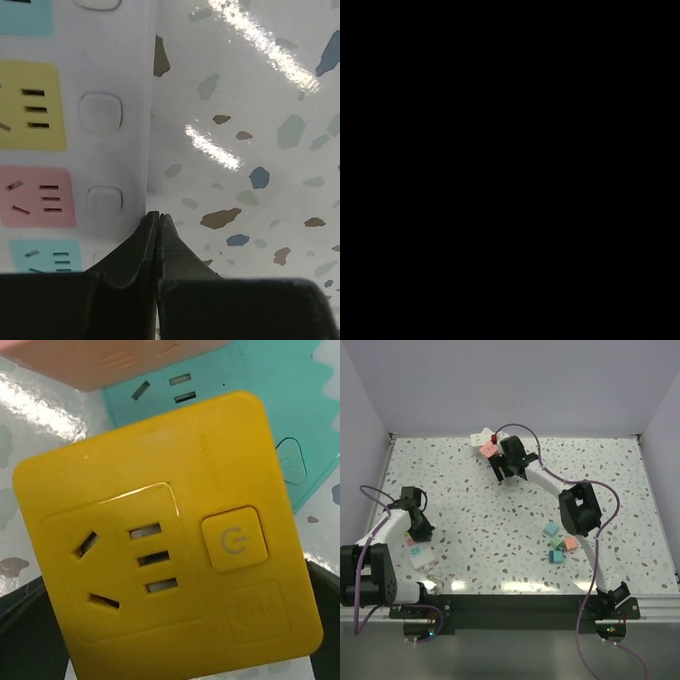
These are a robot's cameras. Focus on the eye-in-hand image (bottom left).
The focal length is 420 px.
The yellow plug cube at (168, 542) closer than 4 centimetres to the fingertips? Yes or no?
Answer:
No
